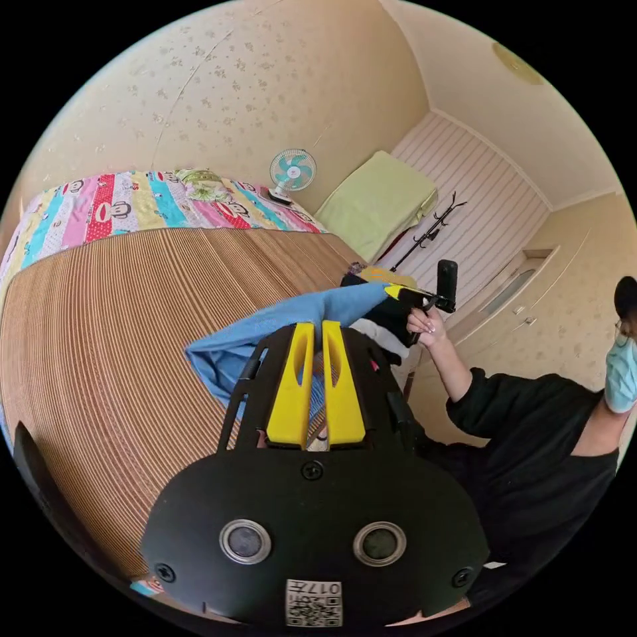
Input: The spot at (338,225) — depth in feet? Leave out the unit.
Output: 7.4
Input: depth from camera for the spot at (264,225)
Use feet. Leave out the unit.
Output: 3.0
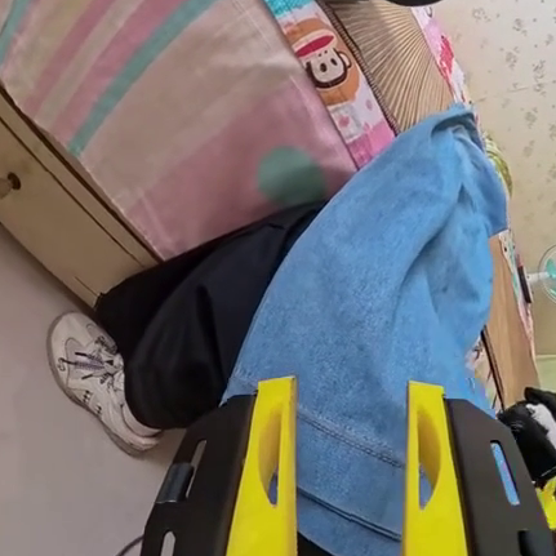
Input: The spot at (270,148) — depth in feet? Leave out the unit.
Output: 1.1
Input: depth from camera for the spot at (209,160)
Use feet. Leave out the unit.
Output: 1.2
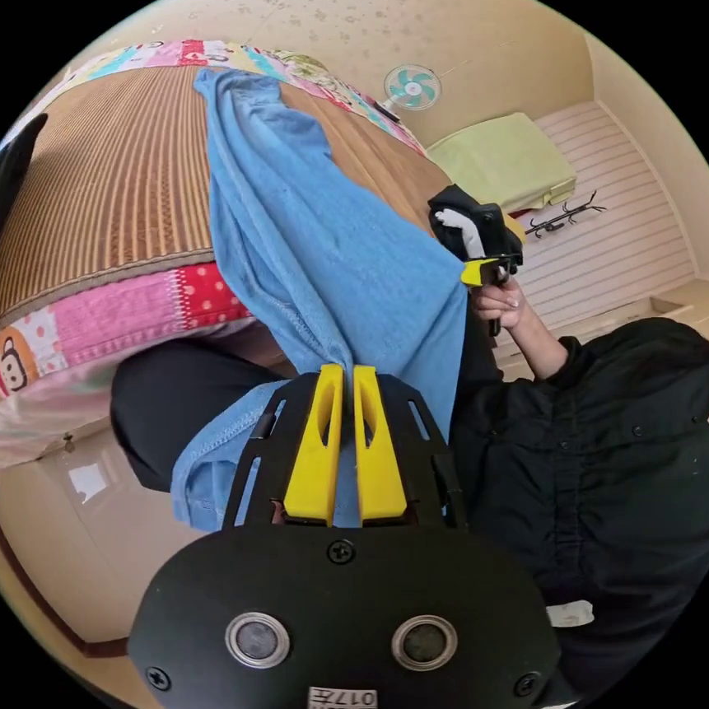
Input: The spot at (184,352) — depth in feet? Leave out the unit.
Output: 0.6
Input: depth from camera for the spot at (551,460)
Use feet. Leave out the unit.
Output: 0.7
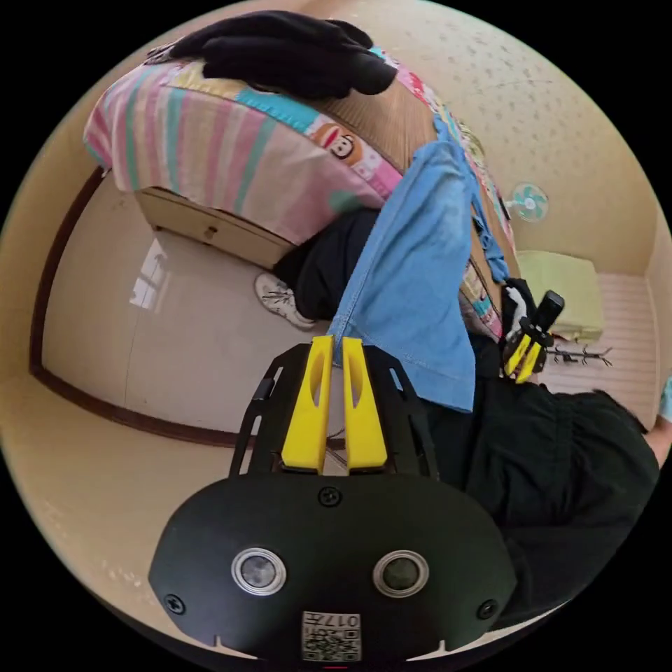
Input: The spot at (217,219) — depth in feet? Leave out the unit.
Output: 1.3
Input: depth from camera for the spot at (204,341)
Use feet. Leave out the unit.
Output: 2.1
